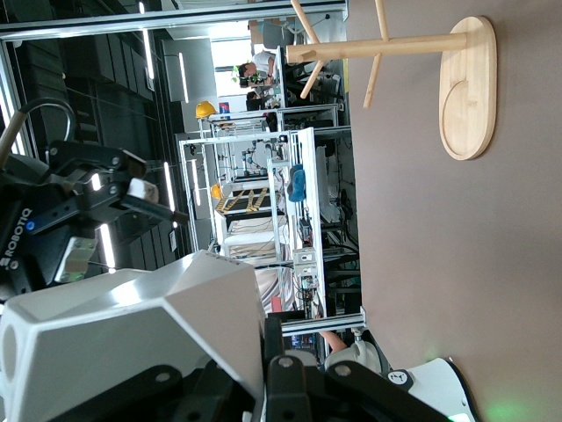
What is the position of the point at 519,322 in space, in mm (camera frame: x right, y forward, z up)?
(359, 511, -167)

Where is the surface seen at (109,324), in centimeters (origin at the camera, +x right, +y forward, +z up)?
(-7.4, 14.4, -4.8)

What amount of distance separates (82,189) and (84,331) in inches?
7.52

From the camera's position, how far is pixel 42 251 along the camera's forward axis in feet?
0.887

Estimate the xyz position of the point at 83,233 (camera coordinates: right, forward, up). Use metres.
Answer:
(-0.164, 0.278, -0.017)

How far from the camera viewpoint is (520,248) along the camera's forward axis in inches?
19.35

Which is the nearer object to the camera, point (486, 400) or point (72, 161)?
point (72, 161)

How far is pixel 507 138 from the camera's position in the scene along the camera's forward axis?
0.492 m

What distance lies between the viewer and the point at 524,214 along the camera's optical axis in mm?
475

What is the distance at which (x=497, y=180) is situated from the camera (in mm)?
524

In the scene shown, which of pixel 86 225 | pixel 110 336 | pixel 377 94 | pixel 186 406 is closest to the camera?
pixel 186 406

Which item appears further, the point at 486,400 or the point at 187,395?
the point at 486,400

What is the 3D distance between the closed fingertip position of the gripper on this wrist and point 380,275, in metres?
1.065

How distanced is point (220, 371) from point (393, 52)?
0.561m

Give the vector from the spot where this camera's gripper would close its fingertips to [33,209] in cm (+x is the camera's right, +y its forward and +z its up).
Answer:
(-19.1, 10.9, 6.2)

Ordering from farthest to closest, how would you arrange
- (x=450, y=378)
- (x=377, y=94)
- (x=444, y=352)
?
(x=377, y=94), (x=444, y=352), (x=450, y=378)

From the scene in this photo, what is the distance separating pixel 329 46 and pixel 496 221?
383mm

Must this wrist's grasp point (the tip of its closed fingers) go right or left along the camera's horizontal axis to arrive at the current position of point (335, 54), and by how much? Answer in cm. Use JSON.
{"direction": "right", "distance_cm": 9.2}

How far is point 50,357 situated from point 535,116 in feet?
1.799

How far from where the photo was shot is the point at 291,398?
0.091 metres

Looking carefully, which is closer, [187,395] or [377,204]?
[187,395]

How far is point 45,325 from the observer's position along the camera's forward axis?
11.7 cm

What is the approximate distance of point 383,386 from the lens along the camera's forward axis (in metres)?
0.103

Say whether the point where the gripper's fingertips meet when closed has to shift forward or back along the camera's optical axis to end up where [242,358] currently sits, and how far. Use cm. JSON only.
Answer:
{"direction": "back", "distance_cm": 4.0}

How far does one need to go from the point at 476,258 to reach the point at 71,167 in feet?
2.046

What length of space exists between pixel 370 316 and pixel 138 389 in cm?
135.2

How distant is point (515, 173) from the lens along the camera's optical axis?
19.06 inches
